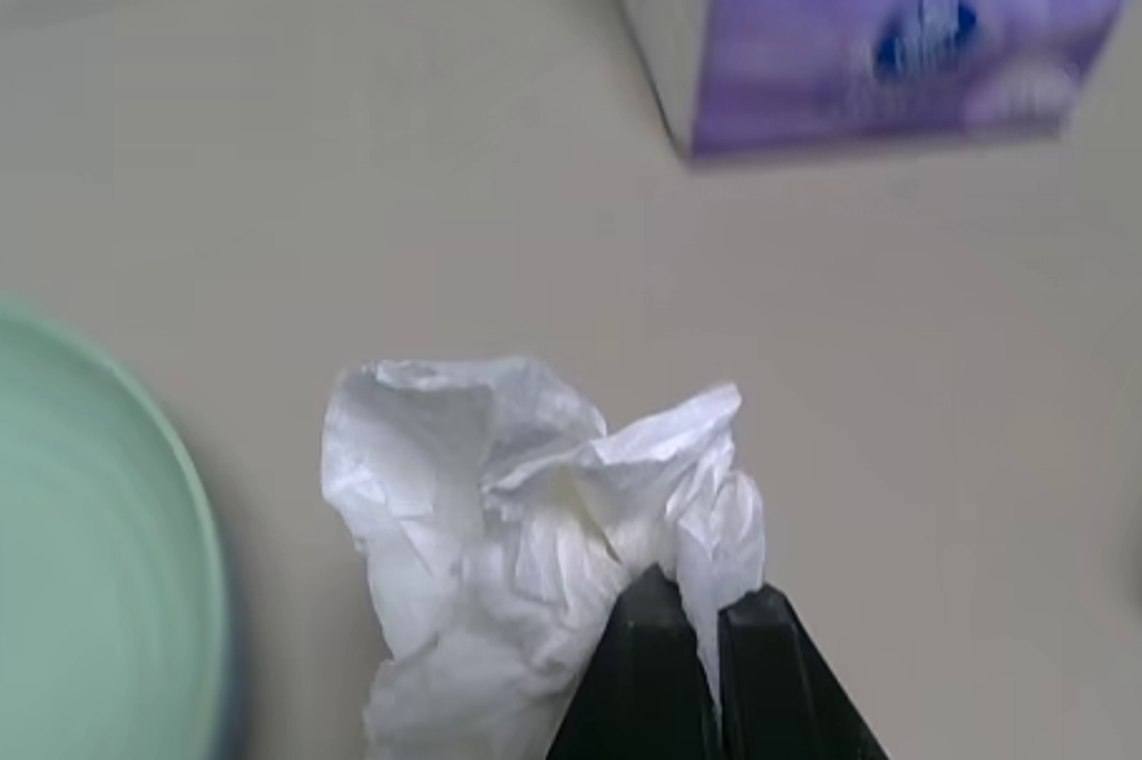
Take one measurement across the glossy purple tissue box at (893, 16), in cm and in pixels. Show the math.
Physical span ≈ 13.5 cm
Opposite edges: (630, 16), (1115, 16)
Apparent span = 1115 - 630 = 485 px
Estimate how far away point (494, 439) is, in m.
0.120
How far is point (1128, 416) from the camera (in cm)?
23.1
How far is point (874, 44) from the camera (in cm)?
25.1
